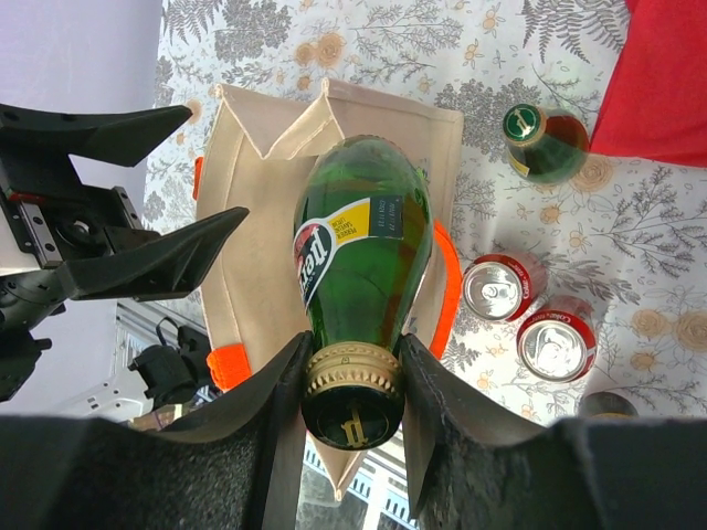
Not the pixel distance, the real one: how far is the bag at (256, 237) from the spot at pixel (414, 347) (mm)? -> roughly 355 mm
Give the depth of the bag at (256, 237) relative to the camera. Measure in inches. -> 17.5 in from the camera.
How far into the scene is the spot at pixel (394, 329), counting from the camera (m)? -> Around 0.138 m.
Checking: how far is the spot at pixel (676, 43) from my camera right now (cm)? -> I'd say 37.6 cm.
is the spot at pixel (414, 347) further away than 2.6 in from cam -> Yep.
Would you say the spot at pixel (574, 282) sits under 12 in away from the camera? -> Nope.
